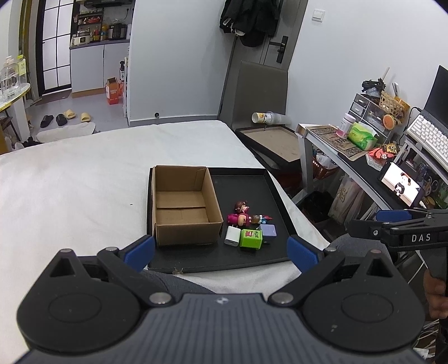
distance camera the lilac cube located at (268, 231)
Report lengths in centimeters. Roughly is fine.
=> 53 cm
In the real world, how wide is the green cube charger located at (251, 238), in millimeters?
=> 56 mm
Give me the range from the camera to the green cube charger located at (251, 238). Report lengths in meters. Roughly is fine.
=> 0.50 m
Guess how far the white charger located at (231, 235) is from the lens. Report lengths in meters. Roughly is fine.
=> 0.52 m
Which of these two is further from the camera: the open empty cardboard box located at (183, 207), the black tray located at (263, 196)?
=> the black tray
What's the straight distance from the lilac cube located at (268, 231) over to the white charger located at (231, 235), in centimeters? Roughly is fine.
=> 10 cm
